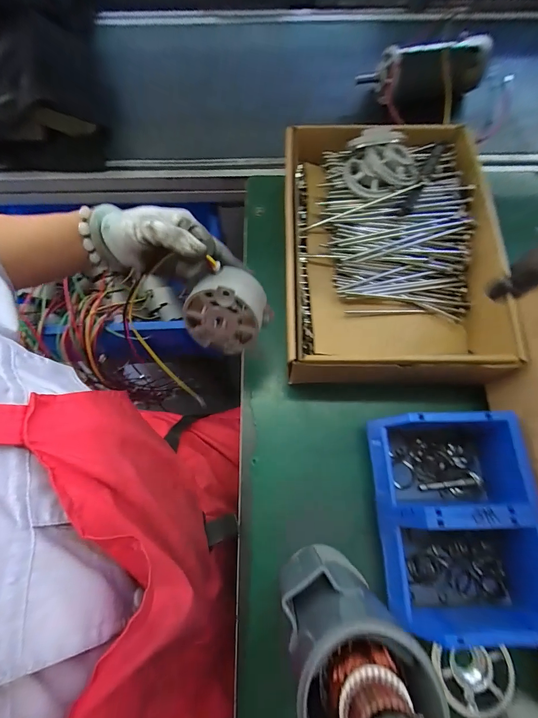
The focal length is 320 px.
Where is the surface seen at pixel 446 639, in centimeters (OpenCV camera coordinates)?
(16.3, 25.6, 29.6)

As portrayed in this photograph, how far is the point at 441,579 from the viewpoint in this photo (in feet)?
1.208

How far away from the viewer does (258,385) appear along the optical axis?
1.472 ft

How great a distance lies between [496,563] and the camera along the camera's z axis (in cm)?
37.3

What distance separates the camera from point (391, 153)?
433mm

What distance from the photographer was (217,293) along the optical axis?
1.017ft

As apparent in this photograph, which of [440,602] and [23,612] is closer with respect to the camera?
[23,612]

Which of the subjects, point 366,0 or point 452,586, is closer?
point 452,586

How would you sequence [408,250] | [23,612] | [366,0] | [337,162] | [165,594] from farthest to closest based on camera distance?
[366,0]
[337,162]
[408,250]
[165,594]
[23,612]

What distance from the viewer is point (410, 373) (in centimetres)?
38.3

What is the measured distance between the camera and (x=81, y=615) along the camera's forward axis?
177mm

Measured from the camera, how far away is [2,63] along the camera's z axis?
59.2 centimetres

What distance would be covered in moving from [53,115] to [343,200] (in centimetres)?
52.2

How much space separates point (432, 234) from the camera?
442 millimetres

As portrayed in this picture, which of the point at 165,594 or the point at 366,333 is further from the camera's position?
the point at 366,333

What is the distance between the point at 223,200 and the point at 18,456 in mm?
556

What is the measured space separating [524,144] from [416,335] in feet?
1.656

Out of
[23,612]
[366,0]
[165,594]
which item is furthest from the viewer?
[366,0]

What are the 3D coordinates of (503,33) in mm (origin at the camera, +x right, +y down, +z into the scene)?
(607, -843, 834)

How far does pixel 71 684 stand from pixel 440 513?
32.2 centimetres

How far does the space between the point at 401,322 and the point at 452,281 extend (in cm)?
9.5

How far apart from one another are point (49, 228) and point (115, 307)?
29.3 cm

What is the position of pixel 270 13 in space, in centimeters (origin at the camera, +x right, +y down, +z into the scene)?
(0.3, -77.8, 72.5)
